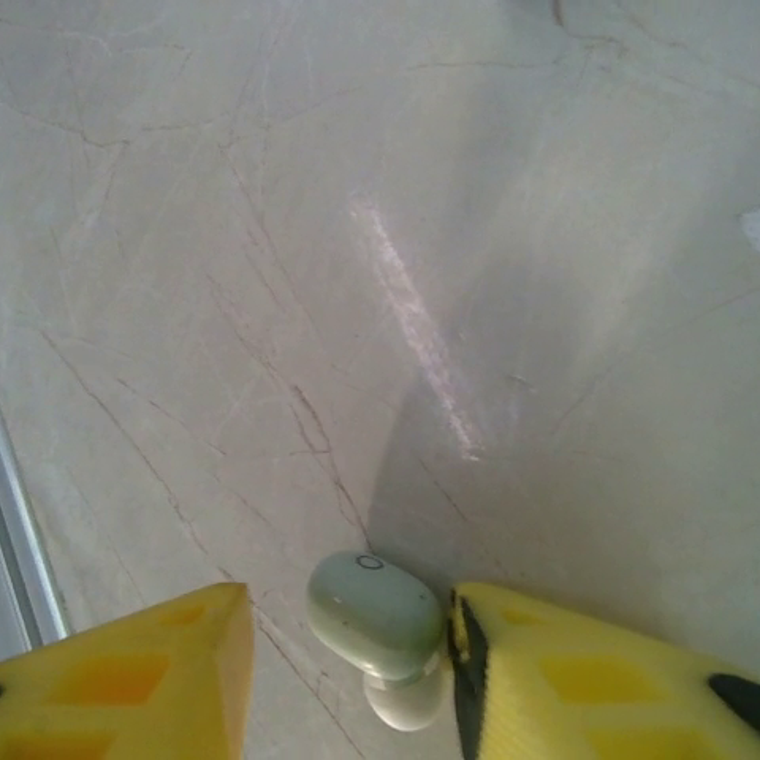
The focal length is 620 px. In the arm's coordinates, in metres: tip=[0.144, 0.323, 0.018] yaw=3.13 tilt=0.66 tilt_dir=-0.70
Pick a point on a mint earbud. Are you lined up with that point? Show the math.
Mint earbud: at (377, 610)
Going straight down, the gripper lands at: (350, 616)
Error right in the image ≈ 0.004 m
Error up in the image ≈ 0.001 m
Image right, in the arm's axes = (cos(yaw), sin(yaw)) = (cos(3.13), sin(3.13)) = (-1.000, 0.012)
Image up, in the arm's axes = (-sin(yaw), cos(yaw)) = (-0.012, -1.000)
Move = error right · image right + error up · image up = 0.004 · (-1.000, 0.012) + 0.001 · (-0.012, -1.000) = (-0.004, -0.001) m
Goal = tip + move = (0.144, 0.323) + (-0.004, -0.001) = (0.140, 0.322) m
Distance to move = √((-0.004)² + (-0.001)²) = 0.004 m
Lined up (within 0.02 m)? 0.004 < 0.02, so yes
